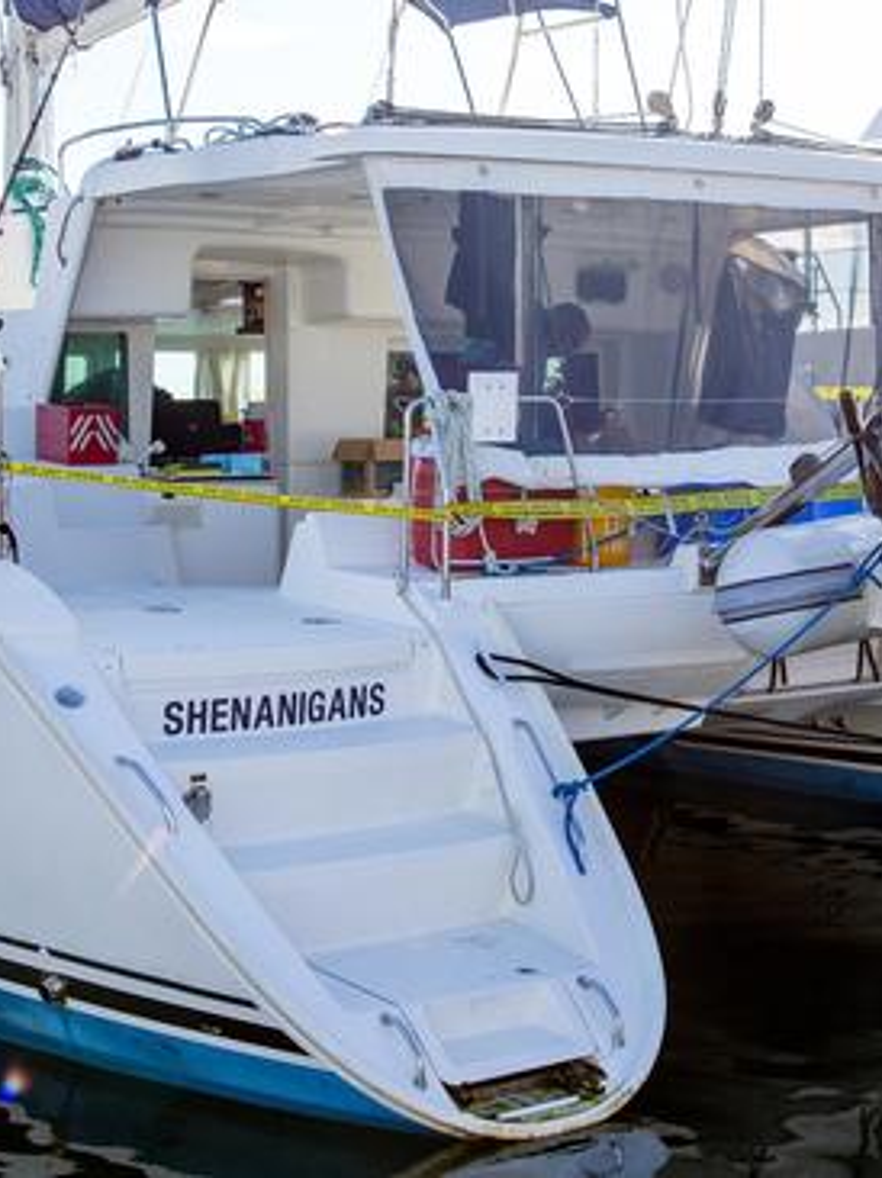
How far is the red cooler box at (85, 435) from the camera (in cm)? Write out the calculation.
Opposite edges: (35, 435), (124, 435)
True size ≈ 30.3 cm
Size in the image = 124 - 35 = 89 px
Focal length ≈ 2300 px
Distance = focal length × true size / size in the image = 2300 × 30.3 / 89 = 783.0 cm
